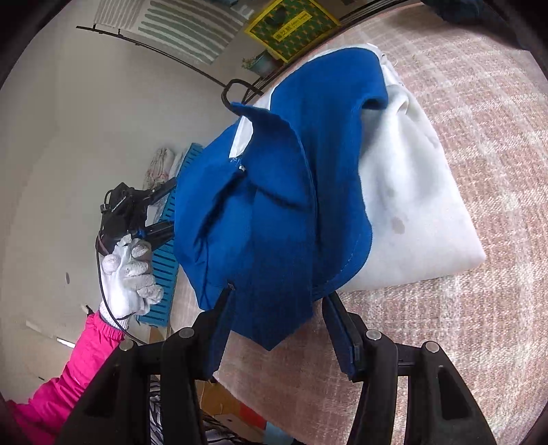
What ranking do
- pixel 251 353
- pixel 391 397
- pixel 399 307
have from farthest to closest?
pixel 251 353 > pixel 399 307 > pixel 391 397

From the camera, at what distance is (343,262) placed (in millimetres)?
98

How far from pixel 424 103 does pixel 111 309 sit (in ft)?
1.52

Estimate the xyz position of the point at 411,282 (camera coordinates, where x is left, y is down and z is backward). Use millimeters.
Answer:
(-83, 28, -108)

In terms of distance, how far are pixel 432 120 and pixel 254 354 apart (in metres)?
0.27

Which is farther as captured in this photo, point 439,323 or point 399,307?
point 399,307

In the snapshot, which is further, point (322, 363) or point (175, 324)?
point (175, 324)

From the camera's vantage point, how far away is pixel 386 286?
0.12 m

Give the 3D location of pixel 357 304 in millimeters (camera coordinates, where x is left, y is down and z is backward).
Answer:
(-56, 46, -134)

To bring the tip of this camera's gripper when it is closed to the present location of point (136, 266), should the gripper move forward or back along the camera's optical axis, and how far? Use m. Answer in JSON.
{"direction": "forward", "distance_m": 0.137}

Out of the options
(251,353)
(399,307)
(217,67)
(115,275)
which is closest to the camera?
(399,307)

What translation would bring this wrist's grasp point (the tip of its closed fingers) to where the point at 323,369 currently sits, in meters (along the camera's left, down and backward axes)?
(-0.034, 0.062, -0.002)

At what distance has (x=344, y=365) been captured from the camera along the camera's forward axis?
74mm

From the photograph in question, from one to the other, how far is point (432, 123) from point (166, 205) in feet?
6.75

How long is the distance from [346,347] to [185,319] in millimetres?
441

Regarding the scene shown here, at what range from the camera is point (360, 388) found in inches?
4.15

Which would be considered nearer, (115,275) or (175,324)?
(115,275)

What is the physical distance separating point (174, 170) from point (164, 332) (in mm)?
1731

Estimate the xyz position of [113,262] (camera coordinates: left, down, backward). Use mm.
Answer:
(245, 37, -246)

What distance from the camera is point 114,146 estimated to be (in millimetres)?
1814

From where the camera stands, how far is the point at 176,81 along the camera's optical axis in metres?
1.22

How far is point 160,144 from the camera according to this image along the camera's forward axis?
79.22 inches

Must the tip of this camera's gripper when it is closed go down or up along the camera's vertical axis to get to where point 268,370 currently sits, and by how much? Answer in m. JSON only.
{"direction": "down", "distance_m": 0.089}

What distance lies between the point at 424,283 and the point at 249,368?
18.7 centimetres

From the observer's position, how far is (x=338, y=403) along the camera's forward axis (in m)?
0.11

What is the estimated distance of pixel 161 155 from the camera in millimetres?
1988

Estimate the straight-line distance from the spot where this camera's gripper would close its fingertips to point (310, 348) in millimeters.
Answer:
60
